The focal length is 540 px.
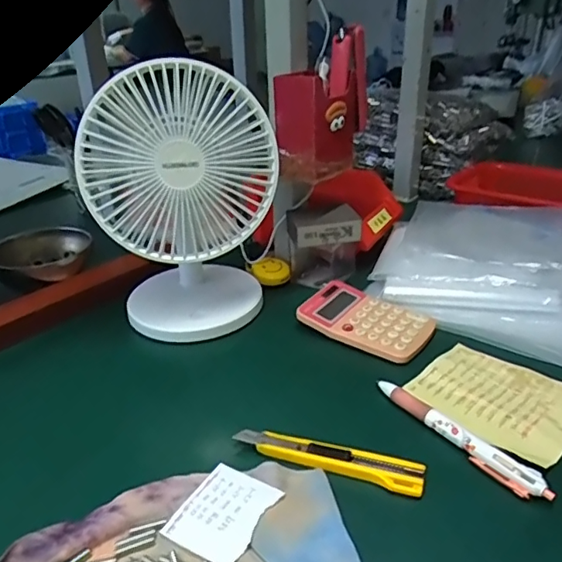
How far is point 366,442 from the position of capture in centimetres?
48.9

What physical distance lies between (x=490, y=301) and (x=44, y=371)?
454 millimetres

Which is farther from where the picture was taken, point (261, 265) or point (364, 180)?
point (364, 180)

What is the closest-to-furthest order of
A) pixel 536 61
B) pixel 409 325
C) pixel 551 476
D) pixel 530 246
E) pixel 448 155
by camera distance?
pixel 551 476, pixel 409 325, pixel 530 246, pixel 448 155, pixel 536 61

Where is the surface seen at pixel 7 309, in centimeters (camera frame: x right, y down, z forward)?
(-29.2, 3.0, 58.0)

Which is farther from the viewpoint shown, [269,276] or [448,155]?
[448,155]

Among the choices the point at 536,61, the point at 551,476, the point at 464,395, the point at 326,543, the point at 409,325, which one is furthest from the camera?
the point at 536,61

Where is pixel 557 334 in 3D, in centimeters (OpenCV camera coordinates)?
(24.3, 4.7, 47.6)

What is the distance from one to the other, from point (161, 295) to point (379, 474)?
0.980 ft

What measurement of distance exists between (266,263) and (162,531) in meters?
0.330

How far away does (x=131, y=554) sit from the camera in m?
0.312

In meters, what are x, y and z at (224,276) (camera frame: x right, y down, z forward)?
(-0.061, -0.005, 0.588)

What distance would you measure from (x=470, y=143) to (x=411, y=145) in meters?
0.085

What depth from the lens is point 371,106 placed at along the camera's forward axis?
2.772ft

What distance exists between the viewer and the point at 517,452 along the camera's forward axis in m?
0.370

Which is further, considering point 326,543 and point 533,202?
point 533,202

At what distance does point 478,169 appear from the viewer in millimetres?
762

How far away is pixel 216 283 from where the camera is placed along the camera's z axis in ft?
1.886

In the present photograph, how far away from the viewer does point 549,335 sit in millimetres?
477

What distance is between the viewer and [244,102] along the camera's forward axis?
1.527 ft

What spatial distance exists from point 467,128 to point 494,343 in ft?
1.427

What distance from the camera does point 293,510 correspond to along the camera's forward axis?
335mm

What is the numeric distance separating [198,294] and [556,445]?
0.344m
